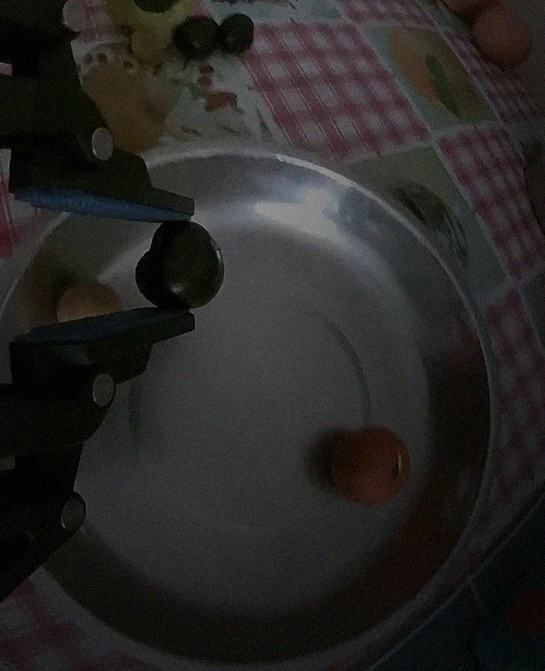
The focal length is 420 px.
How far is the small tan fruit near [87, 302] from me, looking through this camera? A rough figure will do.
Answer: The scene depth at the small tan fruit near [87, 302] is 6 inches.
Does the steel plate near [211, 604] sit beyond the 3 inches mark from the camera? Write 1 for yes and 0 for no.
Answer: 1
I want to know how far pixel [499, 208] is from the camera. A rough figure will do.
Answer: In camera coordinates, pixel [499, 208] has a depth of 11 inches.
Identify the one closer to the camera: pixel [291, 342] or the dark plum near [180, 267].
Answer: In the depth comparison of pixel [291, 342] and the dark plum near [180, 267], the closer one is the dark plum near [180, 267].
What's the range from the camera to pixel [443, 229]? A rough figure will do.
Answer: From the lens, pixel [443, 229] is about 10 inches away.
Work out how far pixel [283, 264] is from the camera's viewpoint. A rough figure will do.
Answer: The image puts pixel [283, 264] at a depth of 8 inches.
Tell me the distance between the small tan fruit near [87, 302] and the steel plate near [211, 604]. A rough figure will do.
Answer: In the real scene, the small tan fruit near [87, 302] and the steel plate near [211, 604] are separated by 5 inches, point to point.
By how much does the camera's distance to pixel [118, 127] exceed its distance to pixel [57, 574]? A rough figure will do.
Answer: The camera's distance to pixel [118, 127] is greater than its distance to pixel [57, 574] by 3 inches.
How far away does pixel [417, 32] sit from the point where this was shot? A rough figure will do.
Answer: From the lens, pixel [417, 32] is about 12 inches away.
